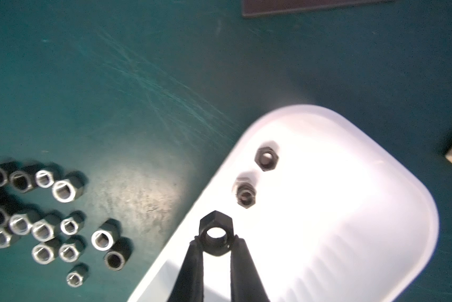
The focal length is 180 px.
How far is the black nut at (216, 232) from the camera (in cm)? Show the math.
True span: about 1.8 cm
Edge pixels: (199, 235), (233, 231)
Span in pixels = sqrt((233 - 199)^2 + (235 - 231)^2) = 34 px
Depth = focal length * true span / span in pixels = 180 * 1.8 / 34 = 9.5 cm
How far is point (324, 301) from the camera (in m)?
0.179
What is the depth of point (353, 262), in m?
0.173
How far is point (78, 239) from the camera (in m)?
0.208
